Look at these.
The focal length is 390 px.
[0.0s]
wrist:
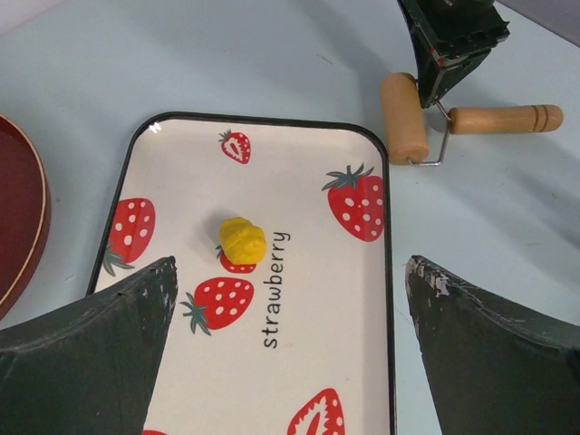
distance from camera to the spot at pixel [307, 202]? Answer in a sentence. In camera coordinates, the spot at pixel [307, 202] has a depth of 39.0 centimeters.
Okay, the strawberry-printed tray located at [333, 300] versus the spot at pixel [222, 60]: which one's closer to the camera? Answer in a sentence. From the camera's viewpoint, the closer of the strawberry-printed tray located at [333, 300] and the spot at pixel [222, 60] is the strawberry-printed tray located at [333, 300].
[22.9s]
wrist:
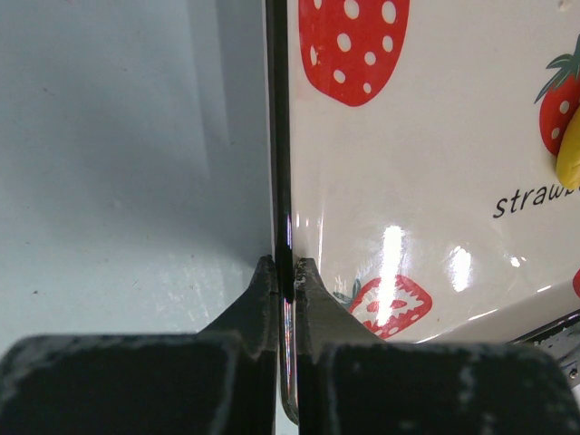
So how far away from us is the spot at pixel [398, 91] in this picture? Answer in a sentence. The distance from the camera to the spot at pixel [398, 91] is 13.4 centimeters.
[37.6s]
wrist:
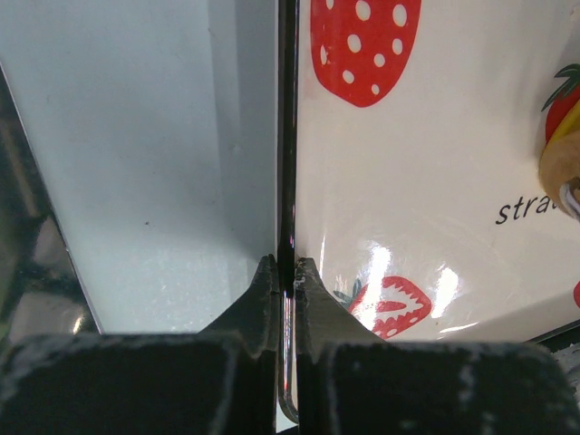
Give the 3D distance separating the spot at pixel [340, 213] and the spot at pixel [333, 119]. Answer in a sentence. In the real scene, the spot at pixel [340, 213] and the spot at pixel [333, 119] are separated by 3.9 centimeters, point to point.
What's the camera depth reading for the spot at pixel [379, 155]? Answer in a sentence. The spot at pixel [379, 155] lies at roughly 15.0 centimeters from the camera.
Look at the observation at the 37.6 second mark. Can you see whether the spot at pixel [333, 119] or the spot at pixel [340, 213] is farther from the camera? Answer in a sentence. Of the pair the spot at pixel [333, 119] and the spot at pixel [340, 213], the one farther out is the spot at pixel [340, 213].
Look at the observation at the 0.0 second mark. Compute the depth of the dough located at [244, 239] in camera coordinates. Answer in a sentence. The dough located at [244, 239] lies at roughly 34.0 centimeters from the camera.
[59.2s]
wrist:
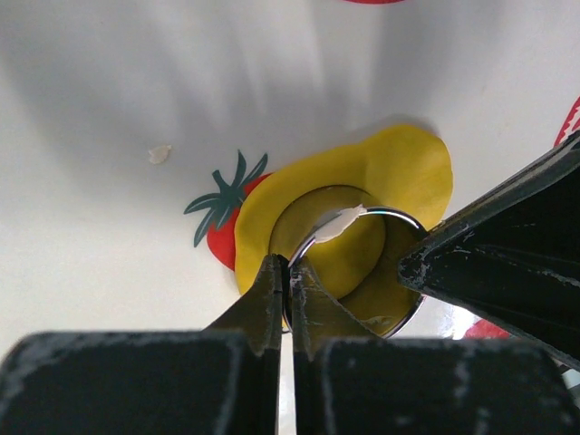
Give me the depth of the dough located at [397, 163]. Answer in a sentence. The estimated depth of the dough located at [397, 163] from the camera is 16.0 centimeters.
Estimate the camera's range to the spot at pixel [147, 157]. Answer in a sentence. The spot at pixel [147, 157] is at a depth of 13.5 centimeters.
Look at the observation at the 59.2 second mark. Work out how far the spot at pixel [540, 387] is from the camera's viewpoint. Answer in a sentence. The camera sees the spot at pixel [540, 387] at a depth of 3.2 centimeters.
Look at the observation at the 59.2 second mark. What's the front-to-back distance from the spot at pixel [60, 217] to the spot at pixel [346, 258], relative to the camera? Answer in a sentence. From the camera, the spot at pixel [346, 258] is more distant than the spot at pixel [60, 217] by 3.5 centimeters.
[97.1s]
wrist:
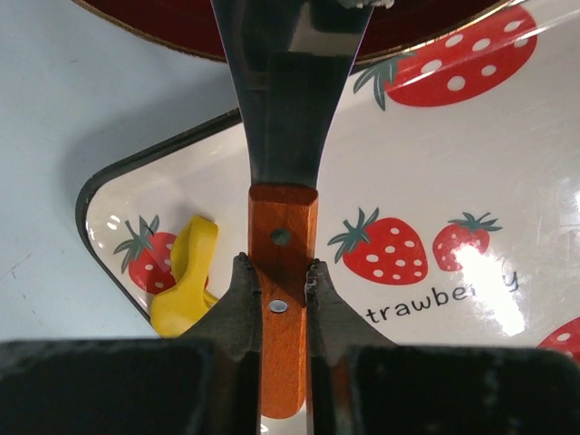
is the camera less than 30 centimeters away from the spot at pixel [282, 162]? Yep.
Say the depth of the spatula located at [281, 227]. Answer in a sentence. In camera coordinates, the spatula located at [281, 227] has a depth of 12.5 centimeters.
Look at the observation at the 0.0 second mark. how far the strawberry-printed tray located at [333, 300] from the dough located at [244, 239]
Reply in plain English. Straight-line distance, the strawberry-printed tray located at [333, 300] to the dough located at [244, 239]: 9.7 centimeters.
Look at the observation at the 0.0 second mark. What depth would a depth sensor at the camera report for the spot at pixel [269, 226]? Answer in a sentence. The distance from the camera to the spot at pixel [269, 226] is 37.9 centimeters.
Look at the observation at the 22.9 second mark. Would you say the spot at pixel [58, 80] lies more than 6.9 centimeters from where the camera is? Yep.
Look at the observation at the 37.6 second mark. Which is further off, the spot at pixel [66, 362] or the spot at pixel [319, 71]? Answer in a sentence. Comparing the spot at pixel [66, 362] with the spot at pixel [319, 71], the object at greater depth is the spot at pixel [319, 71].
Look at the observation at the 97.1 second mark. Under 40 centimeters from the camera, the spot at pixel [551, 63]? Yep.
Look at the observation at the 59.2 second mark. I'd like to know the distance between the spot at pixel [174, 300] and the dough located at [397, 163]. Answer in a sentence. The vector from the spot at pixel [174, 300] to the dough located at [397, 163] has a length of 10.7 centimeters.
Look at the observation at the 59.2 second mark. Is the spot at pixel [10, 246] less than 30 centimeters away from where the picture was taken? Yep.
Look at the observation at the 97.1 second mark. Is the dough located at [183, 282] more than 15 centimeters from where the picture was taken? Yep.
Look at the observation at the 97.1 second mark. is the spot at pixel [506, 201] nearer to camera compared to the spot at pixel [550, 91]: Nope.
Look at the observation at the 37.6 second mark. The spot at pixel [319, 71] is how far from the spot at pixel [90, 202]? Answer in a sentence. A straight line from the spot at pixel [90, 202] to the spot at pixel [319, 71] would be 8.2 centimeters long.
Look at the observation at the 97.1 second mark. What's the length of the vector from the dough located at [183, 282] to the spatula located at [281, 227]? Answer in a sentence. The distance separating the dough located at [183, 282] and the spatula located at [281, 227] is roughly 13.3 centimeters.
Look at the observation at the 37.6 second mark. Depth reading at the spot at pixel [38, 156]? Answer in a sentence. The z-distance from the camera to the spot at pixel [38, 156] is 10.7 centimeters.
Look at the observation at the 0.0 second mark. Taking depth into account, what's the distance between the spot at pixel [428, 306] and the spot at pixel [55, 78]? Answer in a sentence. The direct distance between the spot at pixel [428, 306] and the spot at pixel [55, 78] works out to 49.8 centimeters.
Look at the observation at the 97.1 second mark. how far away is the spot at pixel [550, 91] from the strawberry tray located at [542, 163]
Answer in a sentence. The distance of the strawberry tray located at [542, 163] from the spot at pixel [550, 91] is about 3.7 centimeters.
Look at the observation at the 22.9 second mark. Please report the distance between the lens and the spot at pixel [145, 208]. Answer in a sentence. Along the camera's viewing axis, the spot at pixel [145, 208] is 11.7 centimeters out.
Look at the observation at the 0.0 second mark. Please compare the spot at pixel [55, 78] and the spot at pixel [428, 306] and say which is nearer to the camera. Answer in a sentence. Looking at the spot at pixel [55, 78] and the spot at pixel [428, 306], what sits nearer the lens is the spot at pixel [428, 306].
